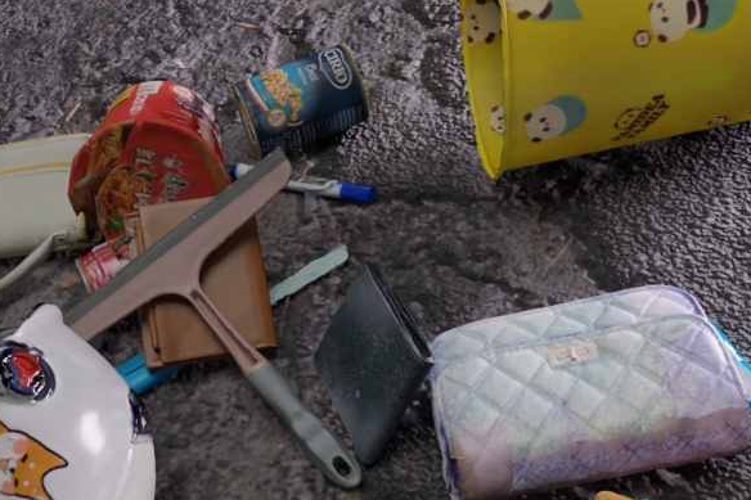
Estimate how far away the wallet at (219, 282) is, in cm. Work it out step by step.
Endpoints: (201, 199), (201, 362)
Physical size ≈ 12.8 cm
Size in pixels = 362 - 199 = 163 px
Focal length ≈ 1180 px
Distance = focal length * physical size / size in pixels = 1180 * 12.8 / 163 = 92.7 cm
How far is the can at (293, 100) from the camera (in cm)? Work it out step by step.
Endpoints: (243, 123), (362, 82)
Physical size ≈ 11.7 cm
Size in pixels = sqrt((362 - 243)^2 + (123 - 82)^2) = 126 px
Distance = focal length * physical size / size in pixels = 1180 * 11.7 / 126 = 109.6 cm
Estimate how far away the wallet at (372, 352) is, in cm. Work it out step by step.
Endpoints: (367, 263), (366, 466)
Physical size ≈ 14.6 cm
Size in pixels = sqrt((367 - 366)^2 + (466 - 263)^2) = 203 px
Distance = focal length * physical size / size in pixels = 1180 * 14.6 / 203 = 84.9 cm
